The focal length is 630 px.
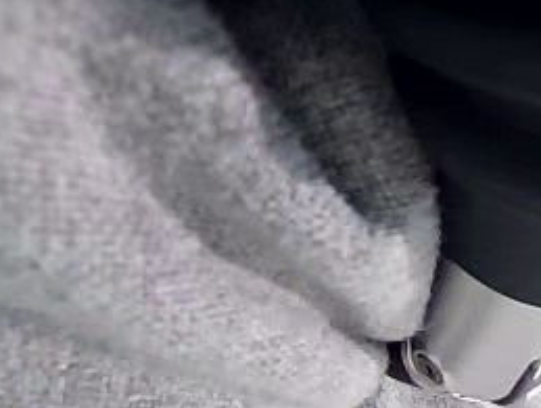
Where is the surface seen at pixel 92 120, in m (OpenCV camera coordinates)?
(-0.018, -0.009, 0.065)

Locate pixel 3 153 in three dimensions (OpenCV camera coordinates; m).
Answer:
(-0.025, -0.005, 0.061)

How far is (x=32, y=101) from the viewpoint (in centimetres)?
6.2

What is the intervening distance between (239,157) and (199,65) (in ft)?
0.034

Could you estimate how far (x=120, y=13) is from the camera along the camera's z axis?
0.212 feet

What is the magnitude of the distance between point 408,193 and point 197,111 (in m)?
0.025

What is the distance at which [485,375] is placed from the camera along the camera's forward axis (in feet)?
0.313

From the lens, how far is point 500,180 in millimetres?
68

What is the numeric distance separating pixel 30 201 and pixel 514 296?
5.4 centimetres

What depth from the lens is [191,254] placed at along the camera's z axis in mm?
72

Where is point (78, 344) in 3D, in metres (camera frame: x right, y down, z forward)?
(-0.022, 0.016, 0.074)

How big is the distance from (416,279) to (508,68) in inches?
0.99

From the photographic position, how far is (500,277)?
0.234ft

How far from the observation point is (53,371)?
73 millimetres

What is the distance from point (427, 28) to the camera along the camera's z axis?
0.064m

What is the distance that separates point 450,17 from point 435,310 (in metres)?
0.041

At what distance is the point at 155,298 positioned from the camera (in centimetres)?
7.1
